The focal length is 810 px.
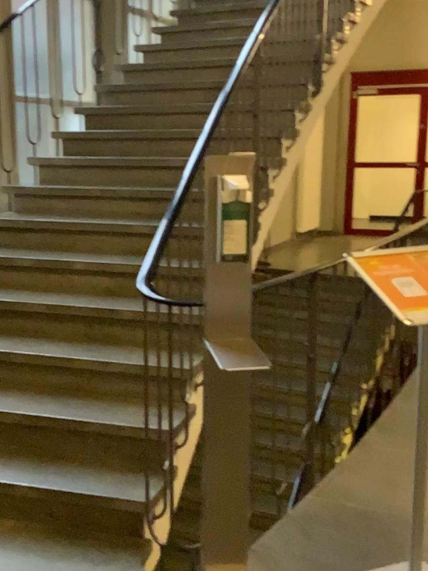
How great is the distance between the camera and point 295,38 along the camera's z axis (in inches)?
187

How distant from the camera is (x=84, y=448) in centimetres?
316

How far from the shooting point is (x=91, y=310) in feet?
12.6

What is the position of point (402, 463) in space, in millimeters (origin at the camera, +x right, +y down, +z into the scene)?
(833, 791, 3621)

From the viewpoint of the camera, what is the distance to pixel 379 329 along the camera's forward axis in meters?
3.86

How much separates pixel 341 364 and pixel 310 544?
91 centimetres

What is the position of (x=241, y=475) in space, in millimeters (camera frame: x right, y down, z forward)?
(79, 554, 2356)

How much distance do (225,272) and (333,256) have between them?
4.25 feet

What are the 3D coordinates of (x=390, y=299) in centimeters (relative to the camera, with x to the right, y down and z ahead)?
(48, 4, 222)

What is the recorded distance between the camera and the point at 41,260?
4.25 m

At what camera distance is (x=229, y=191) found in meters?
2.20

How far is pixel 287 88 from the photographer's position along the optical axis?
15.4ft

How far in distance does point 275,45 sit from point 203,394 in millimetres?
2953

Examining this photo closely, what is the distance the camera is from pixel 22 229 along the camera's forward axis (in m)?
4.52

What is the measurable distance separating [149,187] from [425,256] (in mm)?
2311

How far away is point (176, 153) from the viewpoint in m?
4.76
